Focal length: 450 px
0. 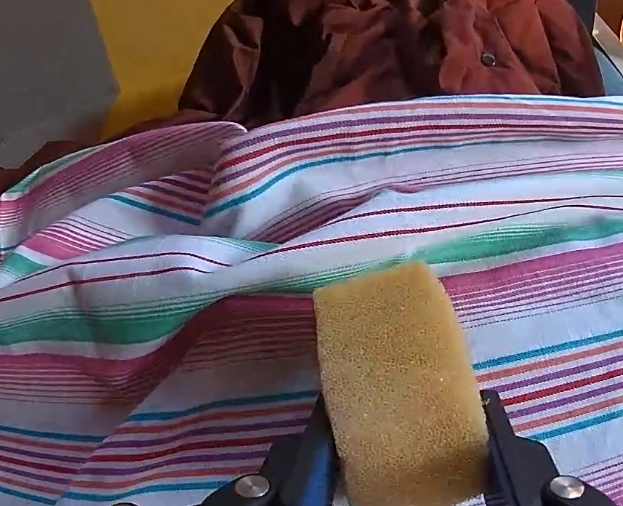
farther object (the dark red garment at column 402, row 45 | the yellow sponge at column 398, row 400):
dark red garment
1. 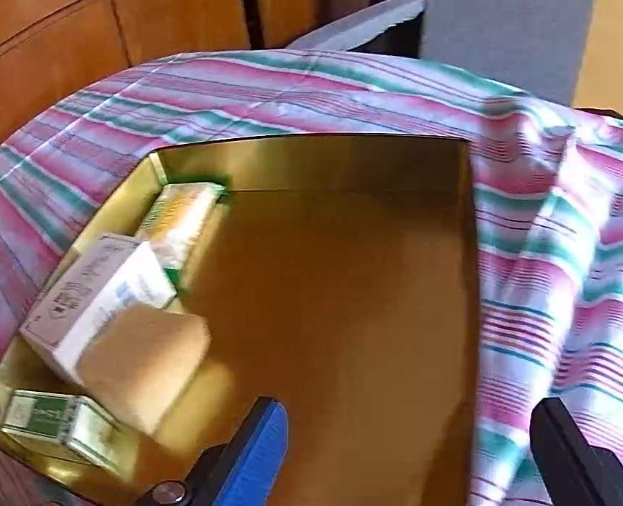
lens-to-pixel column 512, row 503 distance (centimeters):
17.1
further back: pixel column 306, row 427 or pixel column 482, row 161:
pixel column 482, row 161
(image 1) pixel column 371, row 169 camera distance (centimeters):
33.7
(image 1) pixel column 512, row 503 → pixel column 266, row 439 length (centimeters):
14.5
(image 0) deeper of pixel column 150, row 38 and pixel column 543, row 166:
pixel column 150, row 38
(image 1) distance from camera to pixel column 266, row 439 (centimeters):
10.2
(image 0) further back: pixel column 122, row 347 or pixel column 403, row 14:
pixel column 403, row 14
